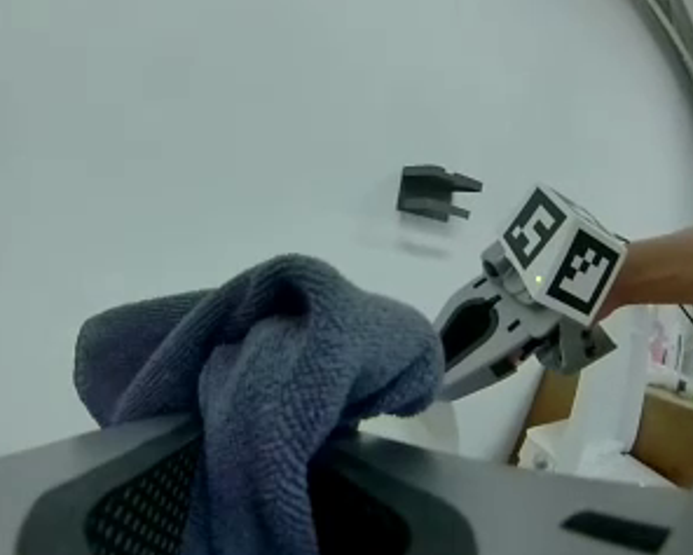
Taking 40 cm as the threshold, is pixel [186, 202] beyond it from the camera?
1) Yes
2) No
1) Yes

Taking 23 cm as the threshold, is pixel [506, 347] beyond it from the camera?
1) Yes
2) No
1) Yes

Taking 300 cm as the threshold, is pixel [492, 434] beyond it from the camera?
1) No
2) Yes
1) No

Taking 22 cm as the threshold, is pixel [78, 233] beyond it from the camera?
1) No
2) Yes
2) Yes

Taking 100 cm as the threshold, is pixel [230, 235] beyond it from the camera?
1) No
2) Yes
1) No

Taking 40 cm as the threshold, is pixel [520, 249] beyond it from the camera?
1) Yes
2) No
2) No

